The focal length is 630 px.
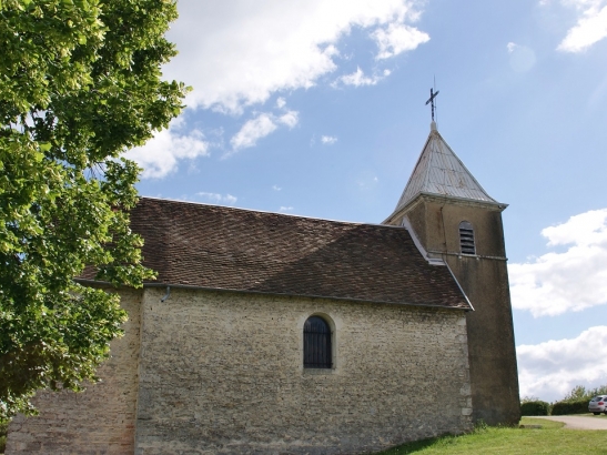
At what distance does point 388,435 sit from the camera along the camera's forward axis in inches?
664

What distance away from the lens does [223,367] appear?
15.8m

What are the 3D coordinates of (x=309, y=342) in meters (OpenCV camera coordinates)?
(0.15, 3.12, 17.09)

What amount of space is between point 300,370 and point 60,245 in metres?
9.12

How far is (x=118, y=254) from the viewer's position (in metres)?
10.5

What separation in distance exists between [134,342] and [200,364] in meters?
1.70

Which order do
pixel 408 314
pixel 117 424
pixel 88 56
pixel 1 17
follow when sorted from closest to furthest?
pixel 1 17, pixel 88 56, pixel 117 424, pixel 408 314

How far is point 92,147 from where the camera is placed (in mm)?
9637

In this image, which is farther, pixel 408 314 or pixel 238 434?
pixel 408 314

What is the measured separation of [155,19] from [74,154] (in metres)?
2.52

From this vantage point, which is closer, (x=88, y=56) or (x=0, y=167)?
(x=0, y=167)

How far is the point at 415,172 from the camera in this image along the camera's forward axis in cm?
2406

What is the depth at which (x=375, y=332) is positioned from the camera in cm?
1768

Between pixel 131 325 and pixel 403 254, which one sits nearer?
pixel 131 325

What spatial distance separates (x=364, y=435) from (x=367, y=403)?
835 mm

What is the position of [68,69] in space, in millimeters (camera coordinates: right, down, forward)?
(-2825, -1899, 7553)

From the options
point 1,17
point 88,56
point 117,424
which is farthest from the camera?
point 117,424

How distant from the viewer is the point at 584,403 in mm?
30802

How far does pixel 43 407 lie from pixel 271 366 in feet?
18.0

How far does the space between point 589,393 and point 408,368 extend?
21883 mm

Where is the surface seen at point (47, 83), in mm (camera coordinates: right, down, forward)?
(-3013, -1689, 7392)

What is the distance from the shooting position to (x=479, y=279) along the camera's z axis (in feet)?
69.2

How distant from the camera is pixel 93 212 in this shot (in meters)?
9.08
